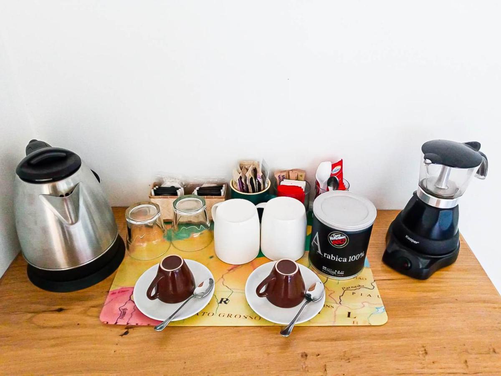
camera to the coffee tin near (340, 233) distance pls Close to 72.6 centimeters.
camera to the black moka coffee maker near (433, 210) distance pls Close to 74.8 centimeters.
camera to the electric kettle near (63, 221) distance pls Close to 71.1 centimeters.
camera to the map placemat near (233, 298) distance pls Close to 74.8 centimeters.
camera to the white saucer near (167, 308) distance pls Close to 71.8 centimeters.
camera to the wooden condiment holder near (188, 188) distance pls Close to 90.0 centimeters.
